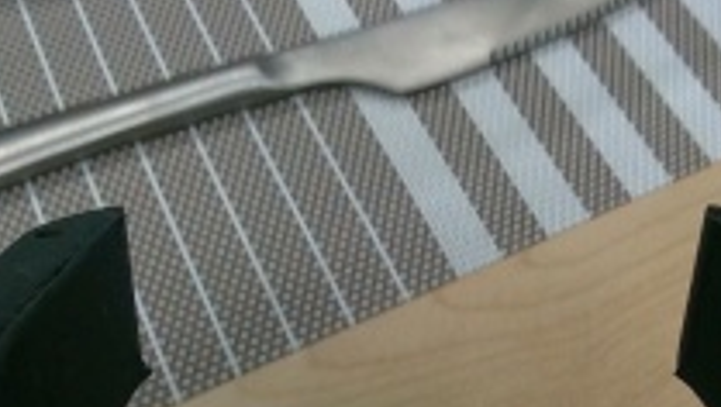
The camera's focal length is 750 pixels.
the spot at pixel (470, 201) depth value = 0.17 m
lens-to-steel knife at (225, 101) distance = 0.18 m
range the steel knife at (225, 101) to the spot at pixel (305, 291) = 0.05 m
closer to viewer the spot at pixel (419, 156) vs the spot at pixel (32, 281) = the spot at pixel (32, 281)
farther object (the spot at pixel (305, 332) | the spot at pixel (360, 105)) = the spot at pixel (360, 105)
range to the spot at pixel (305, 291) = 0.16 m
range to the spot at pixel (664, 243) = 0.17 m
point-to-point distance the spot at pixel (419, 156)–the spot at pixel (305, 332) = 0.05 m
